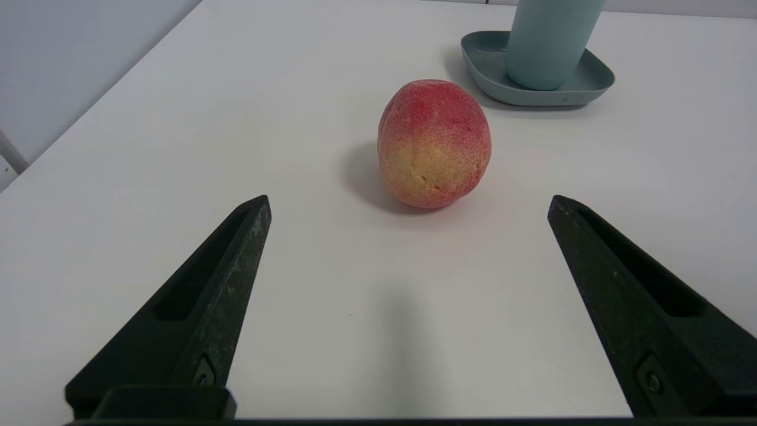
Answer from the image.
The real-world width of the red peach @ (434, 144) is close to 6.7 cm.
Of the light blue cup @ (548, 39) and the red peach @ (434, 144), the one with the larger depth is the light blue cup.
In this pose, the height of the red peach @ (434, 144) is 7.1 cm.
